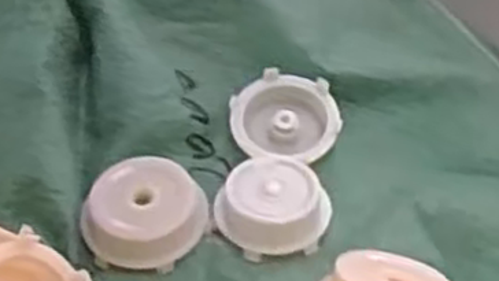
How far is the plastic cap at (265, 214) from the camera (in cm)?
45.7
